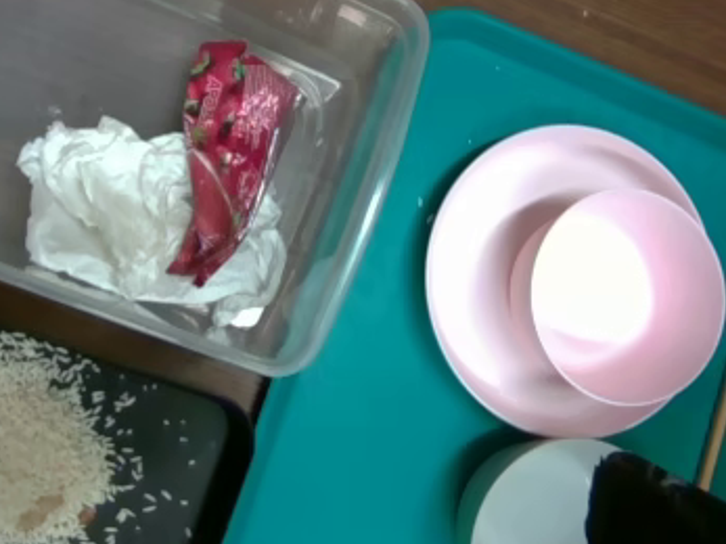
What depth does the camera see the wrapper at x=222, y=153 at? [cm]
~34.2 centimeters.

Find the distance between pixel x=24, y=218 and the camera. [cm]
~35.2 centimeters.

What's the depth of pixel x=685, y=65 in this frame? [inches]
~18.8 inches.

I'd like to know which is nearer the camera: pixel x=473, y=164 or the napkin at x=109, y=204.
The napkin at x=109, y=204.

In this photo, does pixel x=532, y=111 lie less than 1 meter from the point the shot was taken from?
Yes.

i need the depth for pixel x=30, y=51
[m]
~0.354 meters.

